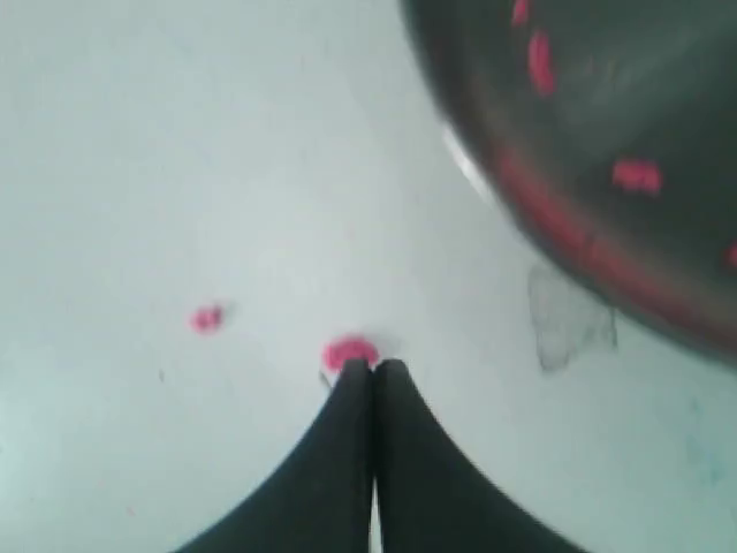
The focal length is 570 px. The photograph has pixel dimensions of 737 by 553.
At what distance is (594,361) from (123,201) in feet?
0.49

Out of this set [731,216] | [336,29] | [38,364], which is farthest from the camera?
[38,364]

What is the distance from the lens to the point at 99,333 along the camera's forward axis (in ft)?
0.61

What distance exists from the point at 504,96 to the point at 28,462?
193 mm

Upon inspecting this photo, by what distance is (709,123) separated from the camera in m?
0.14

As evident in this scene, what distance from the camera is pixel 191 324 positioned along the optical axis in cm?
17.9

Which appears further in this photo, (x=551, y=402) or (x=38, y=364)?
(x=38, y=364)

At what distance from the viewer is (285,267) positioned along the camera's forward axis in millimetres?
172

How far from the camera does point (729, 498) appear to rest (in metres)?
0.15

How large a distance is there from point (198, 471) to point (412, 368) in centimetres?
7.8

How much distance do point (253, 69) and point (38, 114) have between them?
75 millimetres

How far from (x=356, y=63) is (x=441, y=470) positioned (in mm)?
123

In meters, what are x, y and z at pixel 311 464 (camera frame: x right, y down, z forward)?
(-0.007, 0.029, 0.078)

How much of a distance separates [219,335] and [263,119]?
0.223 ft

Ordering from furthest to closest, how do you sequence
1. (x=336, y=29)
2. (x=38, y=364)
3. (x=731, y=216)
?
1. (x=38, y=364)
2. (x=336, y=29)
3. (x=731, y=216)

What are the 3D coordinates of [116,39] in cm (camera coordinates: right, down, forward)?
(-7.9, -6.7, 18.0)

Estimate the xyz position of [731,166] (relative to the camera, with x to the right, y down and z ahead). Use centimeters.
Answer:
(8.9, -2.1, 14.0)

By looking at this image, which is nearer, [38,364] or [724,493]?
[724,493]

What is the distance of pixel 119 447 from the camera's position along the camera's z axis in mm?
187

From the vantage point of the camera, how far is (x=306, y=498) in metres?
0.07

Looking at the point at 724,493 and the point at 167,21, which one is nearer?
the point at 724,493

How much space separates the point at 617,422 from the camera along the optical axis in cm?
15.4

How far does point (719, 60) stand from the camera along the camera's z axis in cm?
14.1
